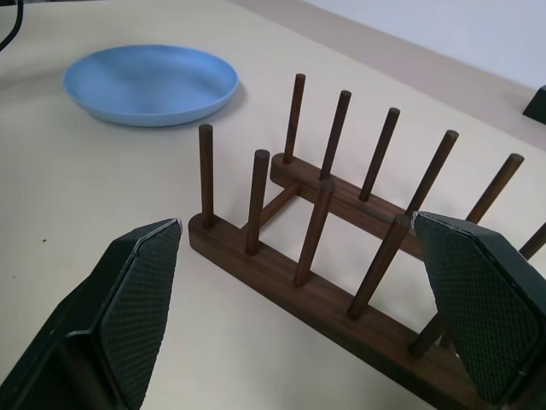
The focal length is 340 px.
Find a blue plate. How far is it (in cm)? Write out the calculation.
Pixel: (141, 85)
Opposite edges: (63, 85), (236, 85)
Apparent span = 236 - 63 = 173 px
True span ≈ 18.0 cm
Depth = focal length * true span / apparent span = 340 * 18.0 / 173 = 35.4 cm
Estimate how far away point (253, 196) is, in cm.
18.4
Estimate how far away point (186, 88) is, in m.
0.399
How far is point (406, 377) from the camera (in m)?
0.174
